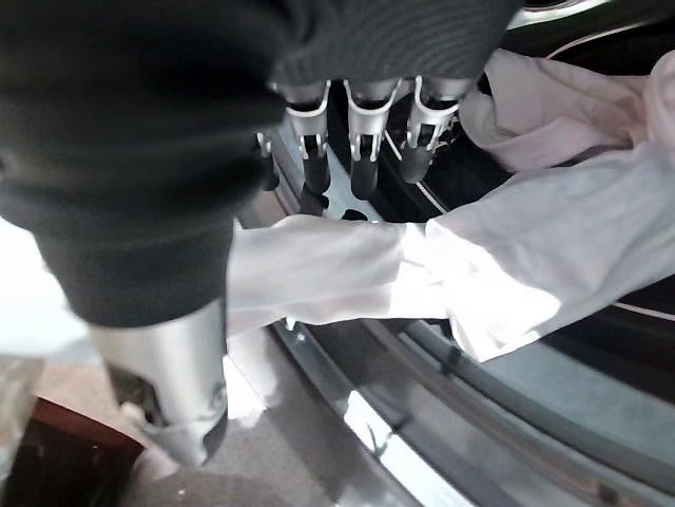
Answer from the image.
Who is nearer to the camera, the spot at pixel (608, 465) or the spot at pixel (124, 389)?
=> the spot at pixel (124, 389)
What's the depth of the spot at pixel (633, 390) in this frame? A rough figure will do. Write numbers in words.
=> six inches
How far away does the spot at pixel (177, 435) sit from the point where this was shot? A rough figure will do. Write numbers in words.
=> three inches
